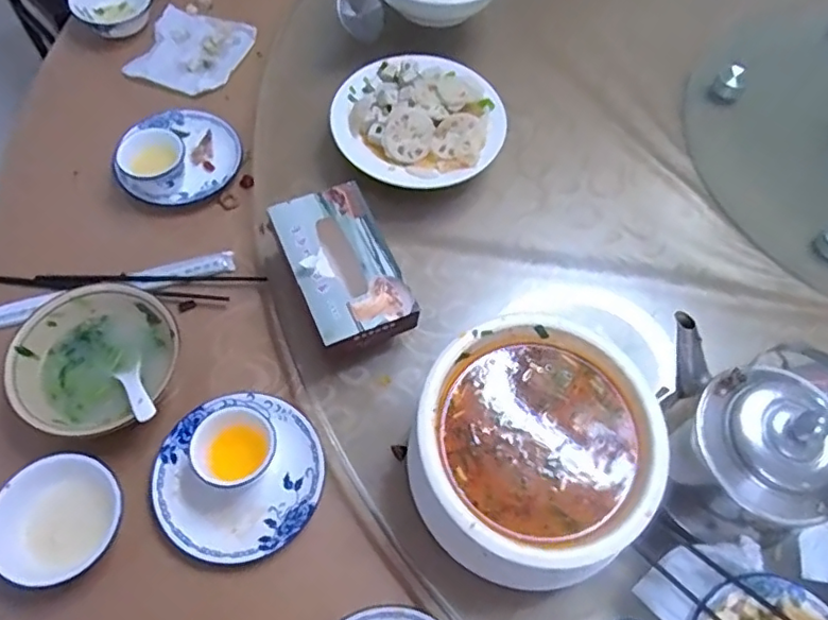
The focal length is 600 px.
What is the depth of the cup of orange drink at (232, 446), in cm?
59.2
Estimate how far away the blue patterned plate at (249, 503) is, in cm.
60.4
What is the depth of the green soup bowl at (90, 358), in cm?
63.1
